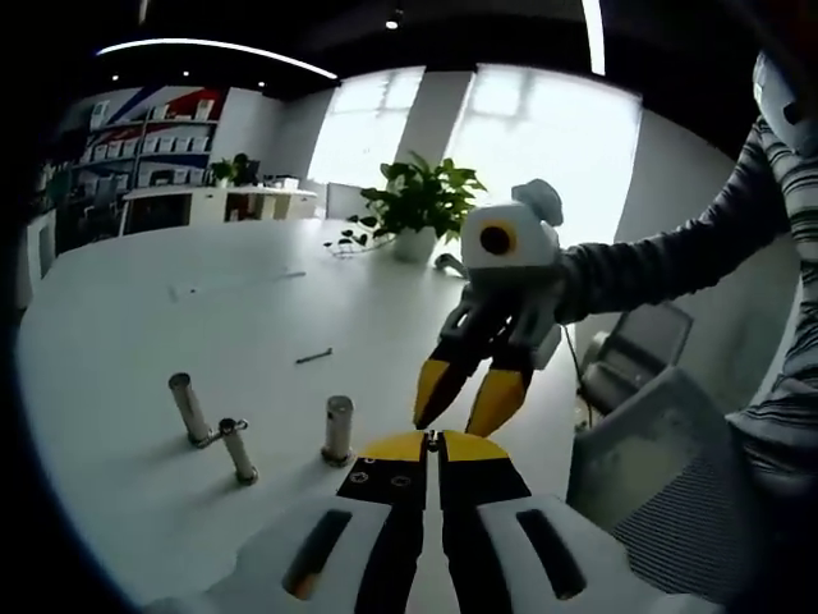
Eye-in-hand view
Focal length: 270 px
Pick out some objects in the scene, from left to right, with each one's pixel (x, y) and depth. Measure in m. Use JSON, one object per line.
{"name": "green potted plant", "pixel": [224, 170], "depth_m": 2.128}
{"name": "metal cylinder", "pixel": [229, 429], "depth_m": 0.122}
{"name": "white cabinet", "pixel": [288, 206], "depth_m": 2.876}
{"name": "metal cylinder", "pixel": [336, 452], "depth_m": 0.189}
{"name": "gray mesh chair", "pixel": [343, 201], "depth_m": 1.644}
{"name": "green potted plant", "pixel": [421, 204], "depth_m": 0.790}
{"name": "gray mesh chair", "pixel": [646, 340], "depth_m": 1.204}

